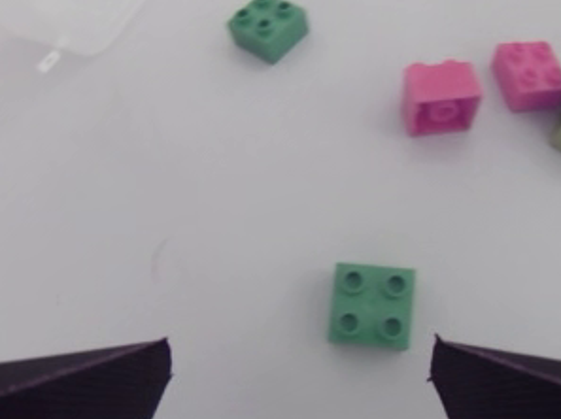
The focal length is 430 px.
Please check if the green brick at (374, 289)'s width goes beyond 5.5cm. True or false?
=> False.
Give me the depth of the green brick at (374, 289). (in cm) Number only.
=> 15.9
